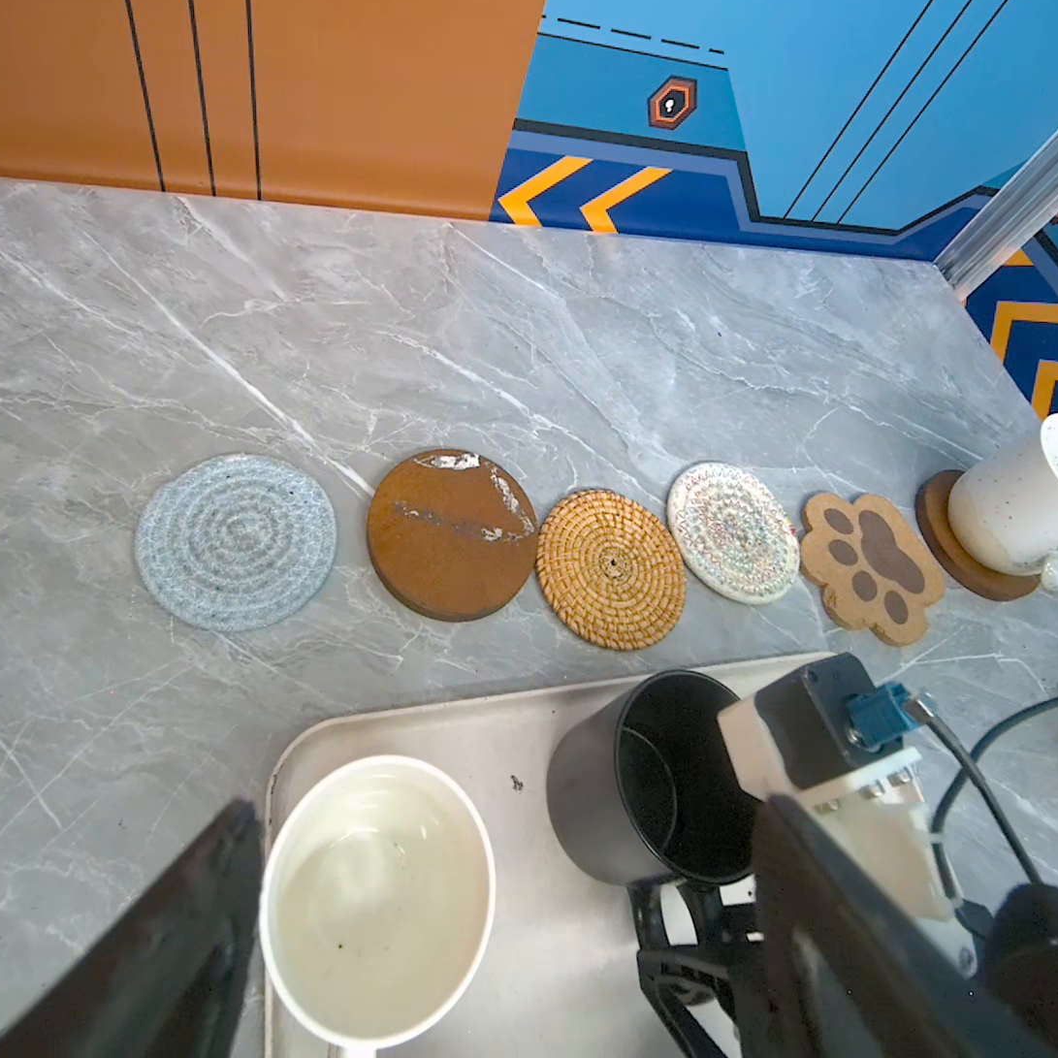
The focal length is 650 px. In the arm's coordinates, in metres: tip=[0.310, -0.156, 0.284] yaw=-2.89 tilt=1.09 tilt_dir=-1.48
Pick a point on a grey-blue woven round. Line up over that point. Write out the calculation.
Grey-blue woven round: at (235, 534)
Going straight down, the gripper lands at: (347, 913)
Error right in the image ≈ -0.086 m
Error up in the image ≈ 0.174 m
Image right, in the arm's axes = (cos(yaw), sin(yaw)) = (cos(-2.89), sin(-2.89)) = (-0.969, -0.249)
Image up, in the arm's axes = (-sin(yaw), cos(yaw)) = (0.249, -0.969)
Move = error right × image right + error up × image up = -0.086 × (-0.969, -0.249) + 0.174 × (0.249, -0.969) = (0.127, -0.147) m
Goal = tip + move = (0.310, -0.156) + (0.127, -0.147) = (0.437, -0.303) m
Length of the move = √(0.127² + (-0.147)²) = 0.194 m
Lined up to begin with (within 0.02 m)? 0.194 ≥ 0.02, so no
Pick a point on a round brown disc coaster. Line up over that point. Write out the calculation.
Round brown disc coaster: at (448, 514)
Going straight down, the gripper lands at: (347, 913)
Error right in the image ≈ 0.037 m
Error up in the image ≈ 0.200 m
Image right, in the arm's axes = (cos(yaw), sin(yaw)) = (cos(-2.89), sin(-2.89)) = (-0.969, -0.249)
Image up, in the arm's axes = (-sin(yaw), cos(yaw)) = (0.249, -0.969)
Move = error right × image right + error up × image up = 0.037 × (-0.969, -0.249) + 0.200 × (0.249, -0.969) = (0.014, -0.203) m
Goal = tip + move = (0.310, -0.156) + (0.014, -0.203) = (0.324, -0.359) m
Length of the move = √(0.014² + (-0.203)²) = 0.203 m
Lined up to begin with (within 0.02 m)? 0.203 ≥ 0.02, so no
